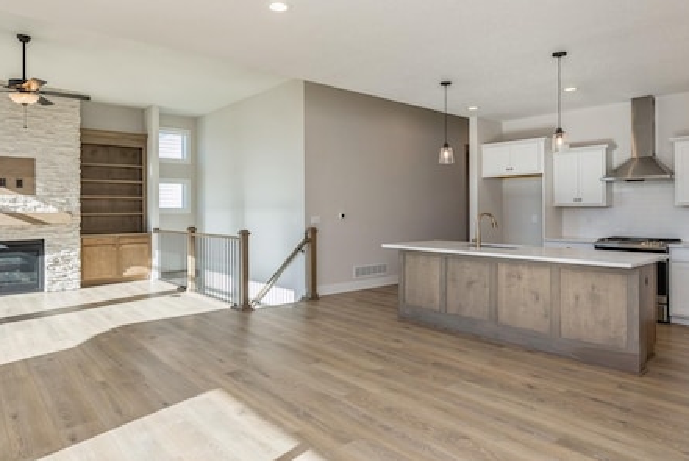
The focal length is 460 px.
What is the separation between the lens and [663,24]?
344 centimetres

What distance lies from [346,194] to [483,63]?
10.3ft

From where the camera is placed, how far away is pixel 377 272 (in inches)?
297

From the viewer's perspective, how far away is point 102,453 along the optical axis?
2630mm

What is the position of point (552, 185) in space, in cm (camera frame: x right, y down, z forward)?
(298, -66, 644)

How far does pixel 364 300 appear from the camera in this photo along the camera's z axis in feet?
21.4

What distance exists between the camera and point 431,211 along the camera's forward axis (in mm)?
8395

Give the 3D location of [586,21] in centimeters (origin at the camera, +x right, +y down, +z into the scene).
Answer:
(188, -163, 342)

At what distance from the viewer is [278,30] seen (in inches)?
147

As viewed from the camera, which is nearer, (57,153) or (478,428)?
(478,428)

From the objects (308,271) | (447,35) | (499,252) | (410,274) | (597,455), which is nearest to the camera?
(597,455)

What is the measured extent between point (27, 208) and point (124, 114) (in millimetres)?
2451

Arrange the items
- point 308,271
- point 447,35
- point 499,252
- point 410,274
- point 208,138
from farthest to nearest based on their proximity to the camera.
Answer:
1. point 208,138
2. point 308,271
3. point 410,274
4. point 499,252
5. point 447,35

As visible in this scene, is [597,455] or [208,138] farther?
[208,138]

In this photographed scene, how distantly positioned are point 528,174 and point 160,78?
5.59 m

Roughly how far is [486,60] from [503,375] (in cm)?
292

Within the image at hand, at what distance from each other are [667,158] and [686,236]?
1001 millimetres

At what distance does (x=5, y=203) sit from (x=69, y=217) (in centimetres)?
86

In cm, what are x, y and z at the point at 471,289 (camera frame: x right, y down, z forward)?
(133, 61, 477)

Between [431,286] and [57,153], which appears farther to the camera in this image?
[57,153]

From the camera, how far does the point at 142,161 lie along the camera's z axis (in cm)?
895

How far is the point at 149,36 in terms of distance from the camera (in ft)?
12.9

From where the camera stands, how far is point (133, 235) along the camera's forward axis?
8413 millimetres
